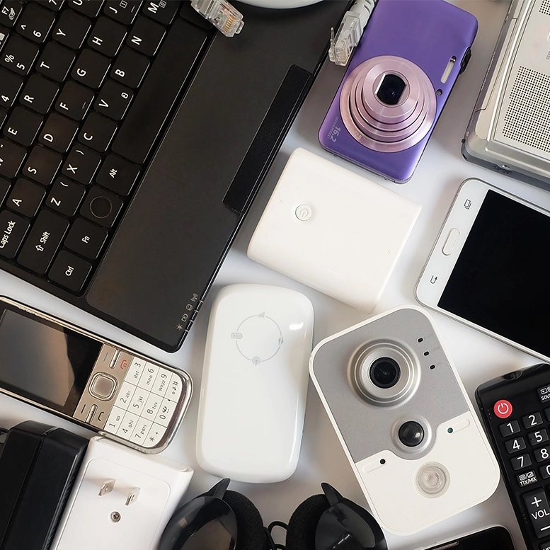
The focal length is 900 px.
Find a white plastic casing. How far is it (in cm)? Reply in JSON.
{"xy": [254, 382], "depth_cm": 52.3}
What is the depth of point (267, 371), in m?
0.524
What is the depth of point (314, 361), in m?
0.515
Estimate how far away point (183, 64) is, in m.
0.502
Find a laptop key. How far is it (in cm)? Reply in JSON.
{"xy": [158, 91], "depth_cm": 50.2}
